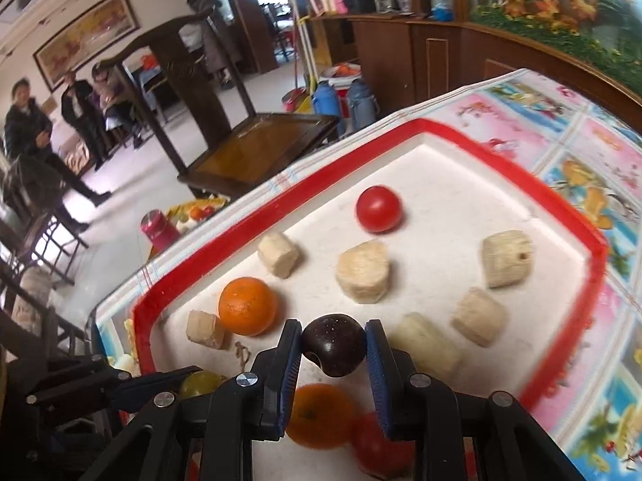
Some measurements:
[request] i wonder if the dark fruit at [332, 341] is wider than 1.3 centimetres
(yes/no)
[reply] yes
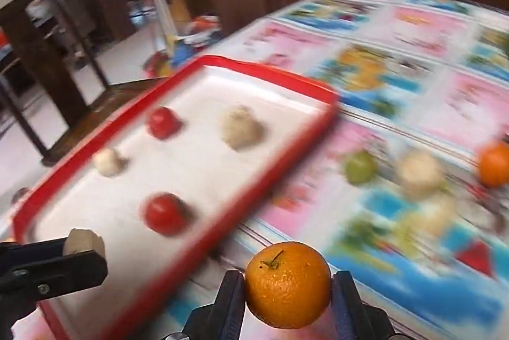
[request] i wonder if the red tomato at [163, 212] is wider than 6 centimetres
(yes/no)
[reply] no
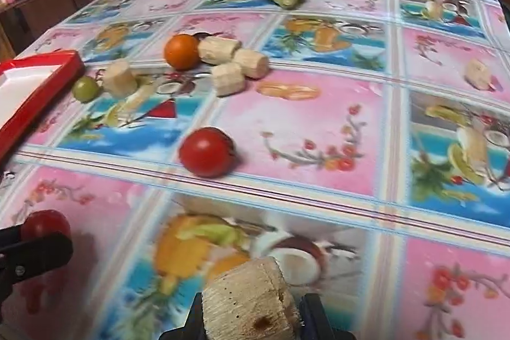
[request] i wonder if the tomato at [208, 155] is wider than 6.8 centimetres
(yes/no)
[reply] no
